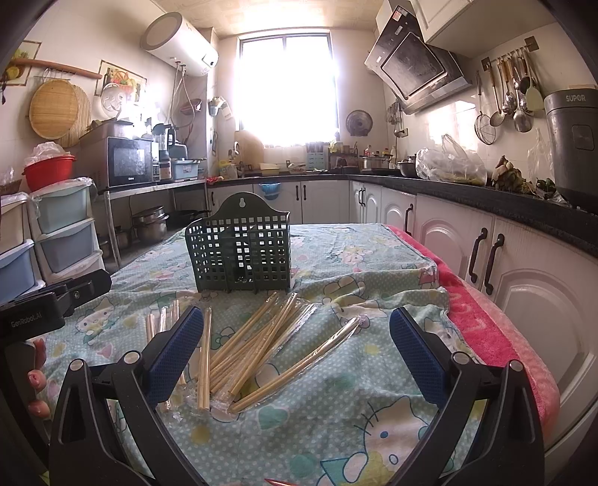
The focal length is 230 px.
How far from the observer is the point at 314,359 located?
0.22 metres

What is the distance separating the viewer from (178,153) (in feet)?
5.59

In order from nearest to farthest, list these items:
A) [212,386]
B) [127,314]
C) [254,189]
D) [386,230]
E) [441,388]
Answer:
[441,388] < [212,386] < [127,314] < [386,230] < [254,189]

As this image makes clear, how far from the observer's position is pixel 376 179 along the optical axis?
1043 mm

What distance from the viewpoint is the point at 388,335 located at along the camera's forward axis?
9.60 inches

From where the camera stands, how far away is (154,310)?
31.6cm

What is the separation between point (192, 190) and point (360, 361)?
2073 mm

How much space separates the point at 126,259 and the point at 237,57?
256.8 centimetres

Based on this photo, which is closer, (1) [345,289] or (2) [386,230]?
(1) [345,289]

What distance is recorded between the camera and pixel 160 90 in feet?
4.74

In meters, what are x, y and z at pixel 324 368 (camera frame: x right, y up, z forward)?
(0.027, -0.121, 0.203)

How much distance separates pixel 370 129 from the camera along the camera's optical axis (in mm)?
2164

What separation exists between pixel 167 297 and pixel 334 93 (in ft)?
8.72

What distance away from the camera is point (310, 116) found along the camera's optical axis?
227.5cm

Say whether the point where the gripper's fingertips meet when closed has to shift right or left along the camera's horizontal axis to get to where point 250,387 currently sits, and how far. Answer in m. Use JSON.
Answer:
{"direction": "left", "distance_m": 0.047}

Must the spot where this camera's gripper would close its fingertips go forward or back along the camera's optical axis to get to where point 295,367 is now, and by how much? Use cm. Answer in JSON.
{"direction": "forward", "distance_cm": 8.5}

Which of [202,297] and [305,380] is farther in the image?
[202,297]

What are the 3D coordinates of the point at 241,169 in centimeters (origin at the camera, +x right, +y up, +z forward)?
(-58.4, 80.0, 227.8)

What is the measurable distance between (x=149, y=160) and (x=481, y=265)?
5.198 feet

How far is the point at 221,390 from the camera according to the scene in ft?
0.59

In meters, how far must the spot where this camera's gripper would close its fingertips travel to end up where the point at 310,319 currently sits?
0.18

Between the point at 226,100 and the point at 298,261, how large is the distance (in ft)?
8.18

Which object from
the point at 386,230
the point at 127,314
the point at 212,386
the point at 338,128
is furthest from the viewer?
the point at 338,128

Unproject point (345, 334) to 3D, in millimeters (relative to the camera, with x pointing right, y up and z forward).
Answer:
(59, -107, 261)

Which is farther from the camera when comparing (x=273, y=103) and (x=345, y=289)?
(x=273, y=103)

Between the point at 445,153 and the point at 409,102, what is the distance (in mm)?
1211

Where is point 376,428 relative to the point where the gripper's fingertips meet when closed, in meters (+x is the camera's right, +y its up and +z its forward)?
(0.064, -0.111, 0.005)
